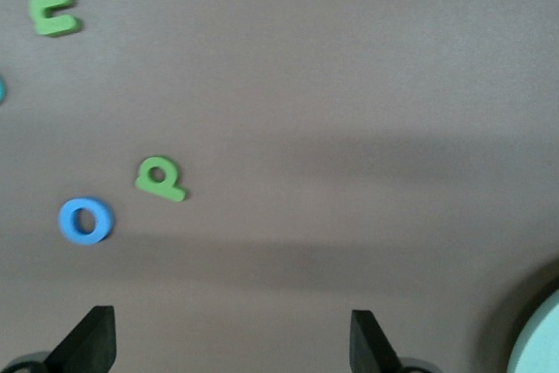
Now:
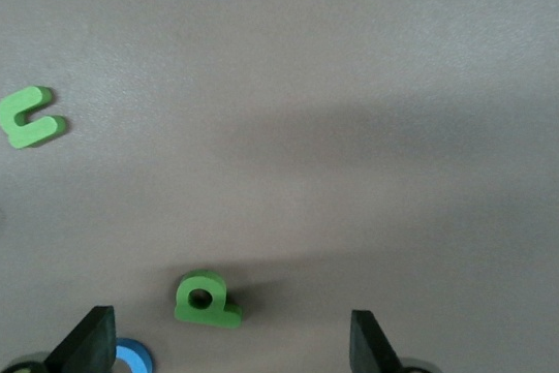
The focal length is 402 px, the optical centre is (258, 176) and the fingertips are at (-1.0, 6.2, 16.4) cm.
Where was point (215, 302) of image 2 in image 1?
[168, 180]
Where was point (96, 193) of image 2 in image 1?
[93, 82]
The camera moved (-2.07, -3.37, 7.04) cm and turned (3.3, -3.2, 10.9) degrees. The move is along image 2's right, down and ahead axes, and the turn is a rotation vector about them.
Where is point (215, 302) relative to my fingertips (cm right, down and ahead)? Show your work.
In image 1: (168, 180)
Lens distortion: small
With the camera's turn undone = (168, 180) rotated by (-3.3, 3.2, -10.9) degrees = (195, 218)
Shift in y = 218 - 302 = -84 px
Pixels from centre = 218 - 176 = 42 px
Depth = (focal length × move down - pixels from centre × move ahead) / shift = (402 × (-3.37) - 42 × 7.04) / (-84) = (-1354.74 - 295.68) / (-84) = -1650.42 / (-84) = 19.6 cm
Right of the camera = (x - centre x) × depth / focal length = (215 - 258) × 19.6 / 402 = -2.1 cm
Down from the camera = (y - centre y) × depth / focal length = (302 - 176) × 19.6 / 402 = 6.1 cm
Offset = (right, down, depth) - fingertips = (-2.1, 6.1, 19.6) - (-1.0, 6.2, 16.4) = (-1.1, -0.1, 3.2) cm
Between the fingers? no
